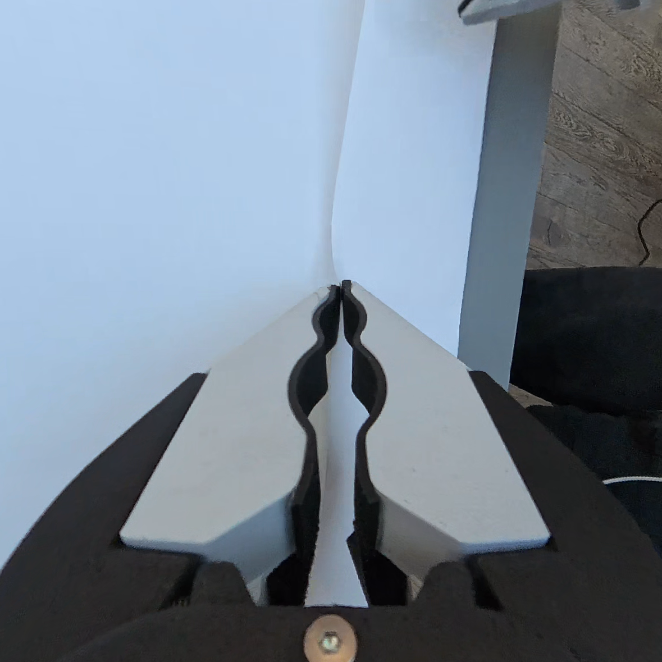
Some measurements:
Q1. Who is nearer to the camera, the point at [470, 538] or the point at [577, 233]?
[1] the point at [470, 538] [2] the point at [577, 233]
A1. [1] the point at [470, 538]

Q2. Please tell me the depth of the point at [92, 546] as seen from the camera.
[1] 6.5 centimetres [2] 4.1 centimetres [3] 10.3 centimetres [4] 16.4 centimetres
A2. [1] 6.5 centimetres

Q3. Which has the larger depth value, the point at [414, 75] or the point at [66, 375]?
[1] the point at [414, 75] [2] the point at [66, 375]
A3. [1] the point at [414, 75]

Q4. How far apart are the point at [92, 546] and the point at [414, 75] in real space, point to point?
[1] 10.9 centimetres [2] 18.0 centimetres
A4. [2] 18.0 centimetres

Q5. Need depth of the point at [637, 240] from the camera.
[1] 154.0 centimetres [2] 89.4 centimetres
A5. [1] 154.0 centimetres

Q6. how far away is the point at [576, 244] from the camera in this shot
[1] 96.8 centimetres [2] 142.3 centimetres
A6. [2] 142.3 centimetres

